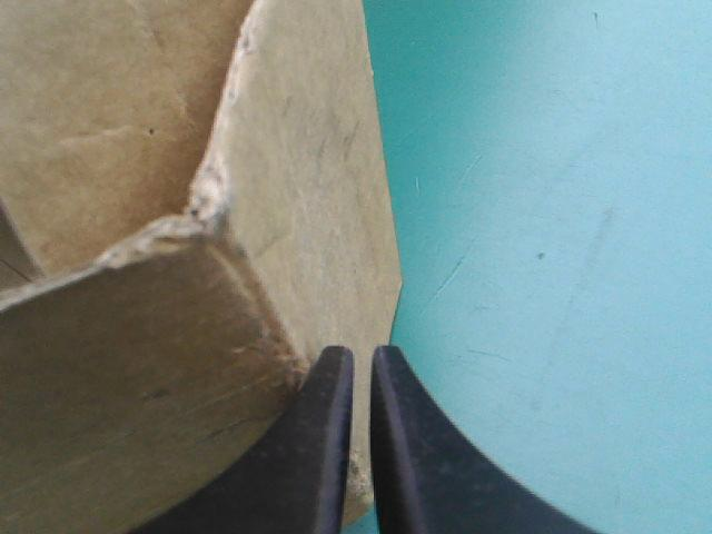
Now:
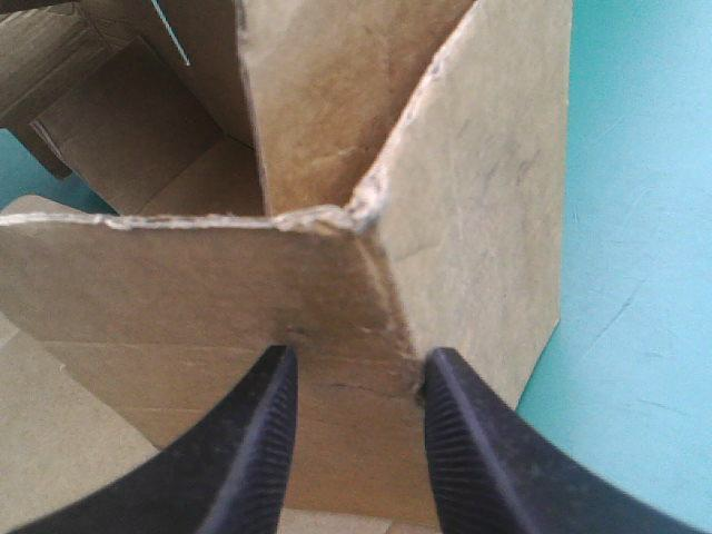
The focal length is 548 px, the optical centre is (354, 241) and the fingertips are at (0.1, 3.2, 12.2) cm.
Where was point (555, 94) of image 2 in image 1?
[360, 64]
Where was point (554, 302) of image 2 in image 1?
[395, 266]
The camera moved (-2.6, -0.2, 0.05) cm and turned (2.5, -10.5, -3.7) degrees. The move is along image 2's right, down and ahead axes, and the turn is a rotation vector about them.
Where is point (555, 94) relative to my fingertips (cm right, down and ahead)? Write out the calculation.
In image 1: (360, 64)
Lens distortion: small
Corrected for the turn = (360, 64) rotated by (-2.5, 10.5, 3.7) degrees = (472, 91)
Shift in x = 472 − 555 = -83 px
Pixels from centre = 472 − 354 = 118 px
Depth = (focal length × move right − pixels from centre × move ahead) ÷ shift = (548 × (-2.6) − 118 × 0.05) ÷ (-83) = (-1424.8 − 5.9) ÷ (-83) = -1430.7 ÷ (-83) = 17.2 cm
Right of the camera = (x − centre x) × depth ÷ focal length = (555 − 354) × 17.2 ÷ 548 = 6.3 cm
Down from the camera = (y − centre y) × depth ÷ focal length = (94 − 241) × 17.2 ÷ 548 = -4.6 cm
Offset = (right, down, depth) − fingertips = (6.3, -4.6, 17.2) − (0.1, 3.2, 12.2) = (6.2, -7.8, 5.0) cm
Between the fingers? no
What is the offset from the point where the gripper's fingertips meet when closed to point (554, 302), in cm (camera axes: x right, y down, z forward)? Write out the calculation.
In image 1: (395, 266)
Lens distortion: small
Corrected for the turn = (395, 266) rotated by (-2.5, 10.5, 3.7) degrees = (496, 297)
Shift in x = 496 − 554 = -58 px
Pixels from centre = 496 − 354 = 142 px
Depth = (focal length × move right − pixels from centre × move ahead) ÷ shift = (548 × (-2.6) − 142 × 0.05) ÷ (-58) = (-1424.8 − 7.1) ÷ (-58) = -1431.9 ÷ (-58) = 24.7 cm
Right of the camera = (x − centre x) × depth ÷ focal length = (554 − 354) × 24.7 ÷ 548 = 9.0 cm
Down from the camera = (y − centre y) × depth ÷ focal length = (302 − 241) × 24.7 ÷ 548 = 2.7 cm
Offset = (right, down, depth) − fingertips = (9.0, 2.7, 24.7) − (0.1, 3.2, 12.2) = (8.9, -0.5, 12.5) cm
Between the fingers? no
